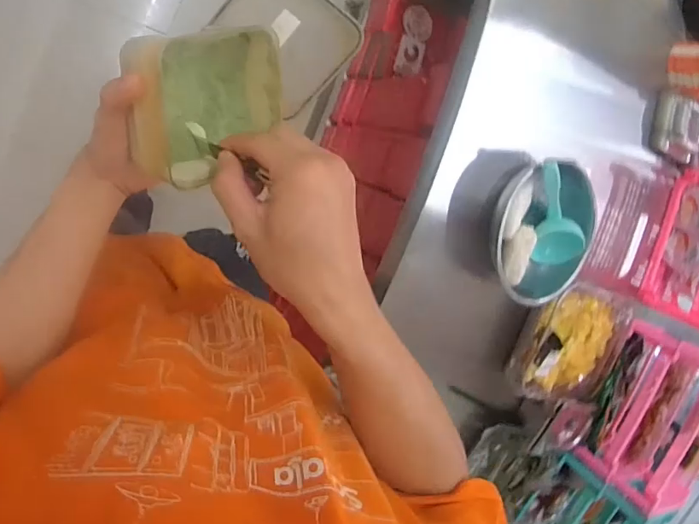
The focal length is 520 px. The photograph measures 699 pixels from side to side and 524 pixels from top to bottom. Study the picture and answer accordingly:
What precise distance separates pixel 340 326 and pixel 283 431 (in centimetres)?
7.3

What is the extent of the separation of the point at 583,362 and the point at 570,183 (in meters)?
0.360

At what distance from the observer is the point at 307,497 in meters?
0.271

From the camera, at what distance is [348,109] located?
1196mm

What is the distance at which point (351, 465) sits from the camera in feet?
1.080

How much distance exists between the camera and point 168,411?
0.302 meters

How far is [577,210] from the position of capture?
0.764 m

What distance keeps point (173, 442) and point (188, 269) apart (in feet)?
0.913

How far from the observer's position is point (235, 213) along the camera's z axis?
302mm

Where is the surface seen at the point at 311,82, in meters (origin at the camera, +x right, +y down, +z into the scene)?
(-0.026, -0.137, 0.384)

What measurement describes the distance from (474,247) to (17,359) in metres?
0.643

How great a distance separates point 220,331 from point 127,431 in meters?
0.151

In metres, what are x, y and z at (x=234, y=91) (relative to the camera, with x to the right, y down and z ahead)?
(-0.083, -0.125, 0.365)

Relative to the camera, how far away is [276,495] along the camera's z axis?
0.875ft

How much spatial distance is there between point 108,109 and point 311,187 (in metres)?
0.148

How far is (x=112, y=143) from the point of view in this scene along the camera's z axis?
0.325 meters

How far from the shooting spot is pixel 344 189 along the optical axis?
0.296 metres

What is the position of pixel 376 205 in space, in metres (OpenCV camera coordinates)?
(0.053, -0.109, 1.023)
